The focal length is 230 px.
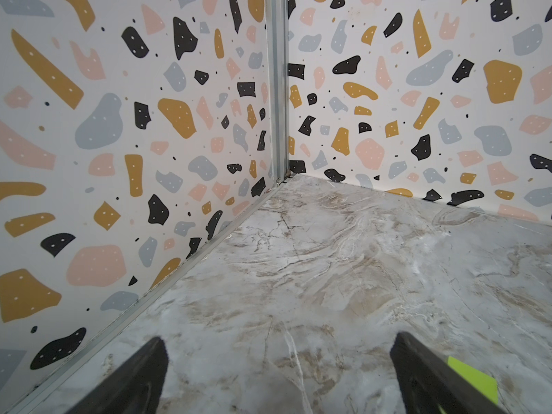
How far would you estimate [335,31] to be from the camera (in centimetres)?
42.7

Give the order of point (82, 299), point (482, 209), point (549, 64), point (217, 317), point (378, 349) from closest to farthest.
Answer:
point (378, 349) → point (217, 317) → point (82, 299) → point (549, 64) → point (482, 209)

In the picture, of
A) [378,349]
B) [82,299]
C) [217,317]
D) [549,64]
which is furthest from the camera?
[549,64]

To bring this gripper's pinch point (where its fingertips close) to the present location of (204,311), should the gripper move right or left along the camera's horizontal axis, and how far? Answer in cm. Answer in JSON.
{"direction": "left", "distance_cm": 8.1}

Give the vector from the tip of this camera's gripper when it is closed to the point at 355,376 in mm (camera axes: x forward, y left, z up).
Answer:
(103, -69, -83)

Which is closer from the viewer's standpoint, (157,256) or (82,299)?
(82,299)

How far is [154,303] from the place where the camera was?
0.268 m

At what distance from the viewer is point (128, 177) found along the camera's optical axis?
0.296m

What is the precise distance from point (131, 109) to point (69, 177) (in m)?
0.098

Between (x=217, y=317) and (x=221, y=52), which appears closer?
(x=217, y=317)

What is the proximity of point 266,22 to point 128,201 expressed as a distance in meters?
0.388

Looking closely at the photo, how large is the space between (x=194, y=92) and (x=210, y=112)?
39 mm

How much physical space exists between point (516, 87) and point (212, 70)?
456mm

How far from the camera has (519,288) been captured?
0.261 m

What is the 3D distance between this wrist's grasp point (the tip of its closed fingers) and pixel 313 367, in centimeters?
14.1

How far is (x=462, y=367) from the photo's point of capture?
0.170 m

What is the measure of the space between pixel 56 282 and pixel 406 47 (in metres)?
0.569

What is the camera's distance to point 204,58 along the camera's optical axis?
1.160ft

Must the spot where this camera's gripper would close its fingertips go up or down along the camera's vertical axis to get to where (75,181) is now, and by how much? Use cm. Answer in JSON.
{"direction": "up", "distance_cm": 7.9}

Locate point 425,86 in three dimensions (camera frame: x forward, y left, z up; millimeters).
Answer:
(397, -253, 189)

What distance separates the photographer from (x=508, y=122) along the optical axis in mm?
365

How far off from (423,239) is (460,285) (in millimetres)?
83

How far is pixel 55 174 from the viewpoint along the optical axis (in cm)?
23.6

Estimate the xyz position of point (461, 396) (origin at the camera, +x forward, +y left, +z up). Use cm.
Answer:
(6.0, -5.0, -4.8)

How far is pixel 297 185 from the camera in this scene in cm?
49.9

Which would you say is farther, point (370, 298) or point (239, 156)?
point (239, 156)

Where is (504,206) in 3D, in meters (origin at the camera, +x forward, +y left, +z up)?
(0.408, -0.408, 0.000)
